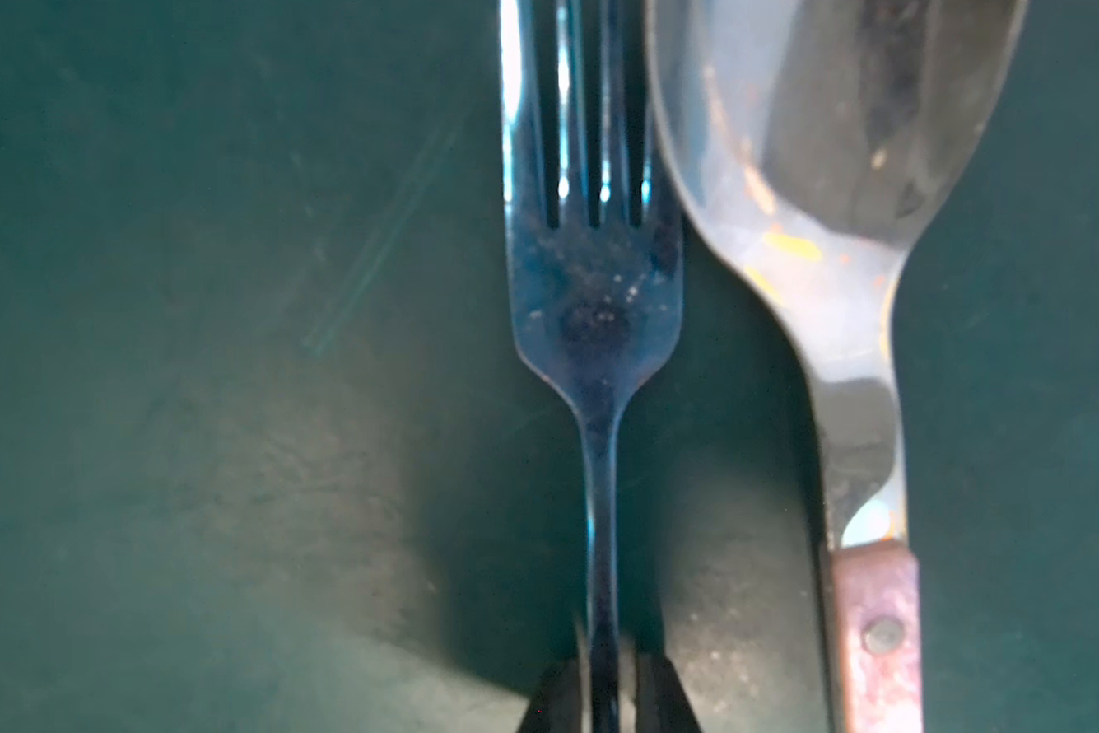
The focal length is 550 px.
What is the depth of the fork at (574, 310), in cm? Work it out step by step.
Real span ~ 2.4 cm
Edge pixels: (511, 314), (681, 305)
Apparent span = sqrt((681 - 511)**2 + (314 - 305)**2) = 170 px
Distance from the camera = focal length * real span / apparent span = 550 * 2.4 / 170 = 7.8 cm
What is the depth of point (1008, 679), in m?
0.10
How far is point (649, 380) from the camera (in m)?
0.08
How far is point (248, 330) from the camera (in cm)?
8.1
